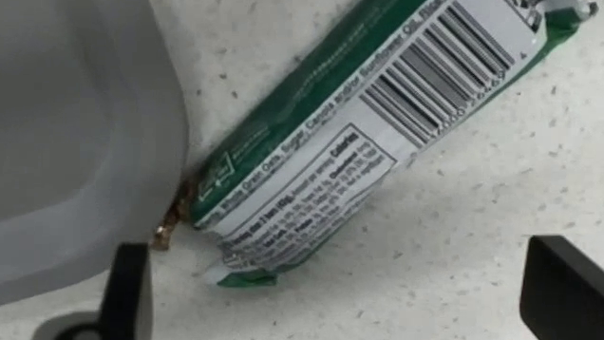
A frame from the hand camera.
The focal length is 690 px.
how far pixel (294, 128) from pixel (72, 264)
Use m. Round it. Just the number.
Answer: 0.08
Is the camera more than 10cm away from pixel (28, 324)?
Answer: Yes
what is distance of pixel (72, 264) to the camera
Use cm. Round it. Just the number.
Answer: 20
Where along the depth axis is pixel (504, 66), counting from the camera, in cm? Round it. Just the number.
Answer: 18
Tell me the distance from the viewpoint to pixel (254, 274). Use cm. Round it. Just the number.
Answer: 22
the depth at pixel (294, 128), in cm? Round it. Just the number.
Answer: 18
